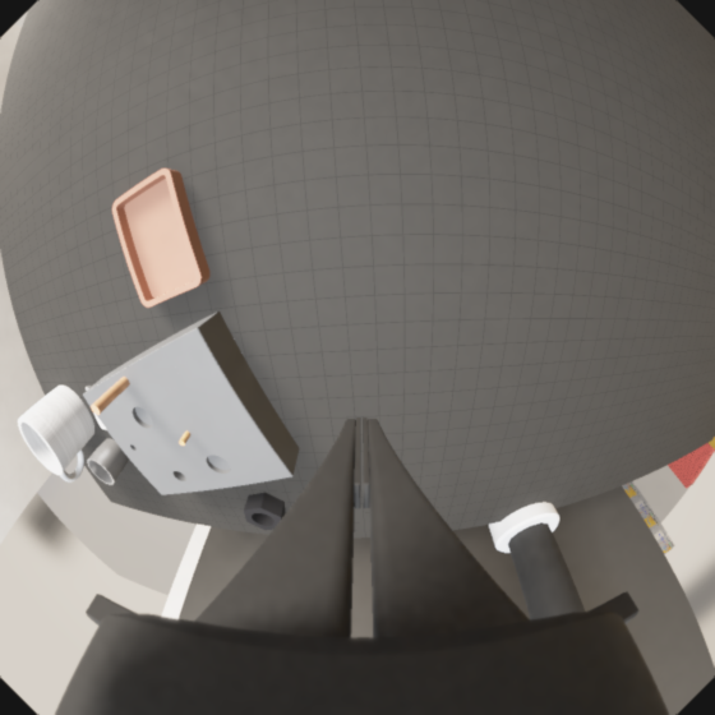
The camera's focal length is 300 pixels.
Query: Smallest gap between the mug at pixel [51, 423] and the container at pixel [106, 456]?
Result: 15 mm
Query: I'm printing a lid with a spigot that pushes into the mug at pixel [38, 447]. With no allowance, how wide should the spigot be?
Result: 67 mm
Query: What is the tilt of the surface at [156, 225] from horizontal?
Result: 0 degrees
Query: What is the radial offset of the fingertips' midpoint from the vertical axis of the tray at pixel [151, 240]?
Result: 151 mm
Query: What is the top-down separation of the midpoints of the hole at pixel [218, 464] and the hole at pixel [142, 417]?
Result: 73 mm
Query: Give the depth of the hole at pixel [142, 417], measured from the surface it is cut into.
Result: 5 mm
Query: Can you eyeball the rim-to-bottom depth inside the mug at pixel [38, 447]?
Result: 61 mm
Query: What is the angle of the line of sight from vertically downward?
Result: 26 degrees
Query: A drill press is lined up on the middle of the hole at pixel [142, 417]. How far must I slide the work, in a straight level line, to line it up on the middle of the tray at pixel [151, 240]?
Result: 133 mm
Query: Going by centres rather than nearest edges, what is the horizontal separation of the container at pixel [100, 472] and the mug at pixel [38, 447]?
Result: 73 mm
